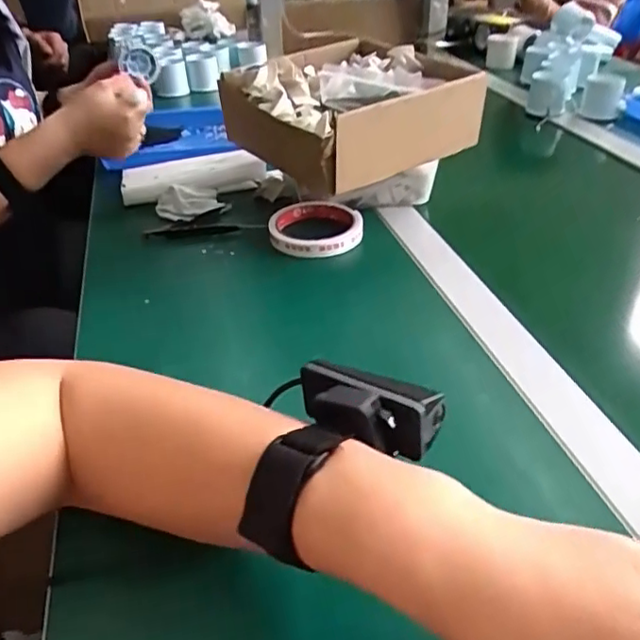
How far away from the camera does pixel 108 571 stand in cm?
30.6

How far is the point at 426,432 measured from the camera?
284 mm

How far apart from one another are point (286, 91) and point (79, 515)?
16.04 inches

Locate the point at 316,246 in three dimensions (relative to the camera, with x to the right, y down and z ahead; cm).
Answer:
(-0.3, -6.8, 56.2)

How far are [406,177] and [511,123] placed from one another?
0.813 metres

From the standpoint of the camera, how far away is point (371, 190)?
0.622m

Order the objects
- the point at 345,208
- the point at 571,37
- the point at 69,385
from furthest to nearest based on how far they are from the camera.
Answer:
the point at 571,37 > the point at 345,208 > the point at 69,385

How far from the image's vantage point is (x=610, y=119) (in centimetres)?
86.9

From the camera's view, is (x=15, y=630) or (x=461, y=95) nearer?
(x=461, y=95)

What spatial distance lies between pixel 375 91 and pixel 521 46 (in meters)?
0.695

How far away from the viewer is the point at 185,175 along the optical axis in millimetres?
694

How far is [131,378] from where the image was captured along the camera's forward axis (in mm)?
323

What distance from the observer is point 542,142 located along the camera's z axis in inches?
36.49

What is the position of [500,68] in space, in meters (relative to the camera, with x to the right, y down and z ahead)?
(0.348, -0.484, 1.167)

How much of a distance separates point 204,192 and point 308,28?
2.208 ft

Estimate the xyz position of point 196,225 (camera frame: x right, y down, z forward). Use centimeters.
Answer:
(-12.5, -9.6, 61.5)

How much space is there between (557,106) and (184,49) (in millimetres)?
600

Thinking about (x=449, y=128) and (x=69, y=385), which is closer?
(x=69, y=385)

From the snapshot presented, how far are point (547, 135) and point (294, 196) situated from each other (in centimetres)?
48.1

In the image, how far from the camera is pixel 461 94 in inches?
21.09

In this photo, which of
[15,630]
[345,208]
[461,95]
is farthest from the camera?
[15,630]

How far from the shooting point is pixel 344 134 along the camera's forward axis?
19.36 inches
